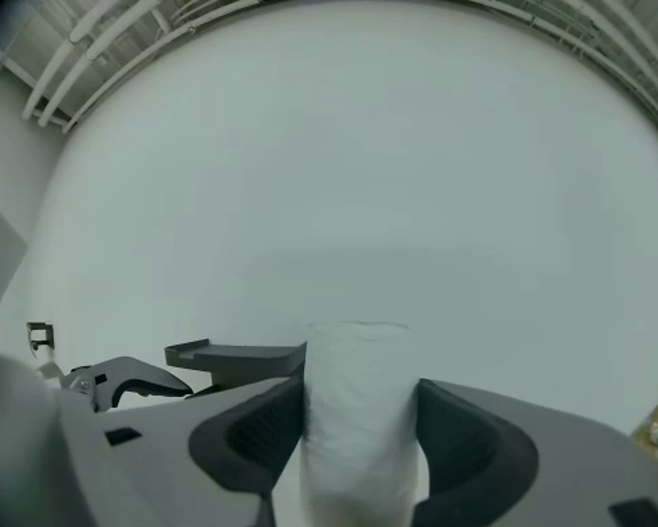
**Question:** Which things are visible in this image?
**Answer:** A white cylindrical object, grey and black gripper jaws, a large pale wall, and pipes along the ceiling are visible.

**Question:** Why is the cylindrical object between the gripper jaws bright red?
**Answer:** It is white, not red.

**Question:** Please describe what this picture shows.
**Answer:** A gripper with dark pads is holding an upright white cylindrical object in front of a large, plain wall beneath a ceiling with exposed pipes.

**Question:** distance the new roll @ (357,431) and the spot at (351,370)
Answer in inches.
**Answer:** ~1.1in.

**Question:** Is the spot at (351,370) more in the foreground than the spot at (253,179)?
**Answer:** Yes.

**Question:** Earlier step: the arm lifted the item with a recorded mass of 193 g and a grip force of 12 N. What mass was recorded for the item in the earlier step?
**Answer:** 193 g

